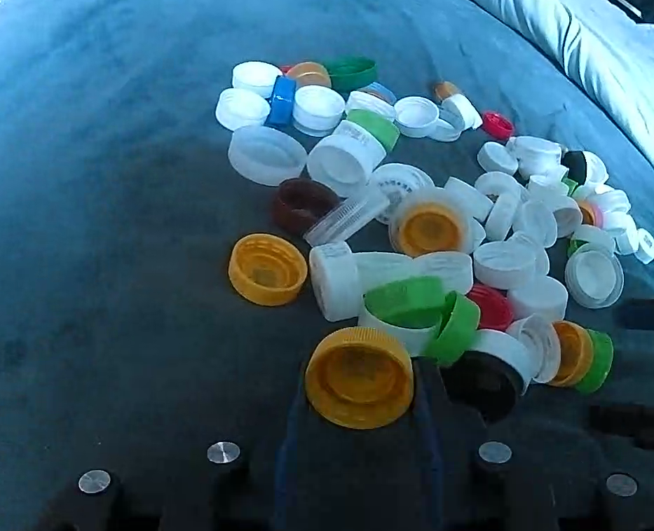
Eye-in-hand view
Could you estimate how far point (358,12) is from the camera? The depth of point (358,12) is 435 millimeters.
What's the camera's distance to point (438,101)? The range from the camera to point (438,101) is 345 millimeters.
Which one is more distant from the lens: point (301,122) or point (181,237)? Ranking point (301,122) and point (181,237) by depth, the farther comes out as point (301,122).
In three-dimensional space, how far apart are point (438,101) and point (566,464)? Taking depth into account, point (438,101) and point (566,464) are 300 millimeters apart.
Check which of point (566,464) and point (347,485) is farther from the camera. Of point (566,464) and point (347,485), the one sitting further away is point (566,464).
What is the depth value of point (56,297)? Point (56,297) appears at a camera distance of 137 millimeters.
